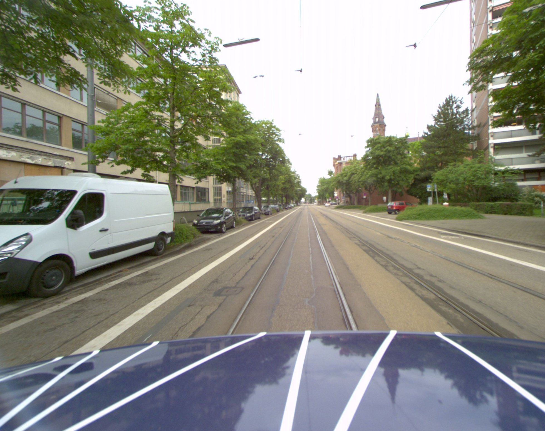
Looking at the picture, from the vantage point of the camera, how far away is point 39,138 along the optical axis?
74.7 ft

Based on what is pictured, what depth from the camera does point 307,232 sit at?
14.0 metres

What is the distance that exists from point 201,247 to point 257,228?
7208 mm

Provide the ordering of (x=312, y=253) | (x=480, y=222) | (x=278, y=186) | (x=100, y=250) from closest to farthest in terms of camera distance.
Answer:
(x=100, y=250) → (x=312, y=253) → (x=480, y=222) → (x=278, y=186)

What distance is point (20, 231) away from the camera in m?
5.39

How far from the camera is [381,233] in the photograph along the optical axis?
481 inches

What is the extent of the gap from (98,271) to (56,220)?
5.07 feet

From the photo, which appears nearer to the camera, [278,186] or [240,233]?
[240,233]

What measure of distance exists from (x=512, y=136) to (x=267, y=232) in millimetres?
26281

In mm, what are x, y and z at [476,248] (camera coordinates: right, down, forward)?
(7023, 1161, 7819)

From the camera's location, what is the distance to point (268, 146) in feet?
93.1

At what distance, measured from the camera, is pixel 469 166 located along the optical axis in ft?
74.6

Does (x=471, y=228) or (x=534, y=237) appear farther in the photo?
(x=471, y=228)

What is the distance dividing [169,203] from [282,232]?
6.58 m

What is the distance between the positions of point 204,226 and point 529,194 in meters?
25.0

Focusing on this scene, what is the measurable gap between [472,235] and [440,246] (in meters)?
3.91

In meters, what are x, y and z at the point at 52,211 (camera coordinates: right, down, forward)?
(-5.13, -0.11, 6.87)

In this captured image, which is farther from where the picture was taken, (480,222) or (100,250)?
(480,222)

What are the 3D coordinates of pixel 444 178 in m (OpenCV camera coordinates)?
(17.92, -3.78, 23.82)

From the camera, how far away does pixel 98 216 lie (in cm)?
658

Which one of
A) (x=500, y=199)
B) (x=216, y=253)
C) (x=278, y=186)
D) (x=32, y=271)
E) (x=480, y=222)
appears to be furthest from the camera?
(x=278, y=186)

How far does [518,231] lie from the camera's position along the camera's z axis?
33.9 ft

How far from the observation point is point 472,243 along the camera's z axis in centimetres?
896
